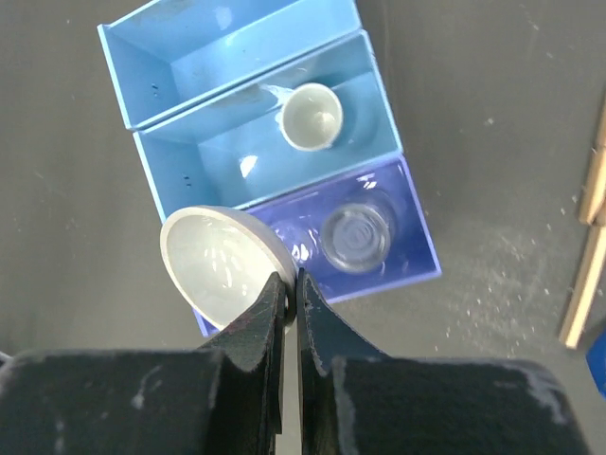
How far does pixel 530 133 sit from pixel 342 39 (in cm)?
14.9

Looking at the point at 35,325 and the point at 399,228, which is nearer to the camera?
the point at 399,228

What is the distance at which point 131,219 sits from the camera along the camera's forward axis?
35.6 centimetres

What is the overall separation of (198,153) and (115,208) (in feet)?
0.367

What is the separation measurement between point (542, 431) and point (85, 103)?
1.372 feet

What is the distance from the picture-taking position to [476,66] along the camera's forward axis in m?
0.260

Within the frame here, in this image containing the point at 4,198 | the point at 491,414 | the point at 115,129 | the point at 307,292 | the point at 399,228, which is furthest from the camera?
the point at 4,198

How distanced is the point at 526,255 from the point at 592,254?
38 mm

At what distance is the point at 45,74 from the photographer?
0.361 m

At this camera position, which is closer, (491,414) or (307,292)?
(491,414)

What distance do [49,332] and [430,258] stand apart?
0.414m

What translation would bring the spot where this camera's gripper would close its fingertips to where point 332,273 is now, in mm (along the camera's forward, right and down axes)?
(113, 25, 10)

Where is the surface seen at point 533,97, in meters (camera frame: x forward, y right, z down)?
(0.253, 0.159, -0.092)

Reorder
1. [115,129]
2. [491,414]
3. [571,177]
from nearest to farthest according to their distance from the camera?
[491,414]
[571,177]
[115,129]

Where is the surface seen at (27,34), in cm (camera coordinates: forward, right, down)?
(36.0, -27.0, -19.2)

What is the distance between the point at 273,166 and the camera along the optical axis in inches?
12.08

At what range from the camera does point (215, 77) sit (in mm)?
310

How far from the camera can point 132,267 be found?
36.4 cm

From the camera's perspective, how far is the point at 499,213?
269 mm

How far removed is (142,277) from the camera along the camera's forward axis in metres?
0.362

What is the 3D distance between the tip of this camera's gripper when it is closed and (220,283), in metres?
0.036

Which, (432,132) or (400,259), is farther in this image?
(432,132)

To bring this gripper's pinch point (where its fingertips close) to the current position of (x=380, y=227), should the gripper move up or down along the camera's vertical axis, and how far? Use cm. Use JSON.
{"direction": "up", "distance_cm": 2.2}

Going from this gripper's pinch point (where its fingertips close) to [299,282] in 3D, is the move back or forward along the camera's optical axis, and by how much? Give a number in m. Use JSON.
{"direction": "back", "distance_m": 0.019}

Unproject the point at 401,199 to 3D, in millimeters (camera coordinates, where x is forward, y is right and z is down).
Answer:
(223, 60, -19)

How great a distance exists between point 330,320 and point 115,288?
342mm

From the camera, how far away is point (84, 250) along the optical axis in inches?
14.85
